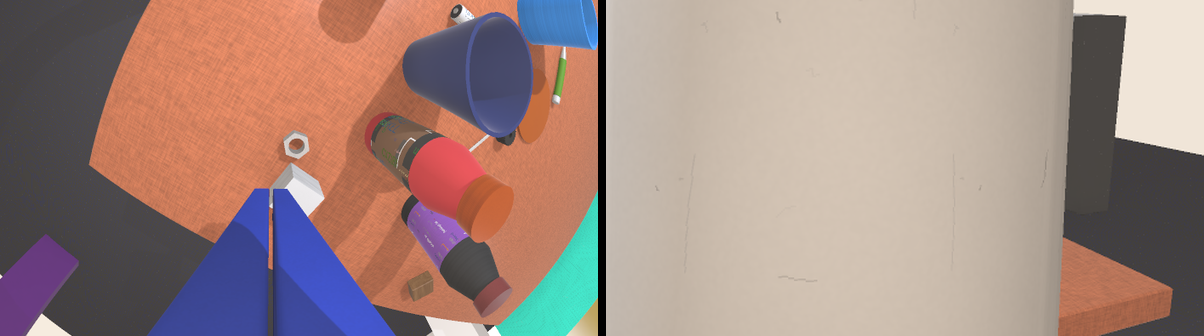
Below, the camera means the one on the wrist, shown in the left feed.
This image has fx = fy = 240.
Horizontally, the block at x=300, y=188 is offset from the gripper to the right.
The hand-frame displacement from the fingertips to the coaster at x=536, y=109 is 35 cm to the right, 6 cm up and 8 cm forward.
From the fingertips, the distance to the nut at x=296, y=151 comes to 9 cm.
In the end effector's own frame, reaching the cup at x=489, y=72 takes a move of 17 cm to the right, 8 cm up and 3 cm forward.
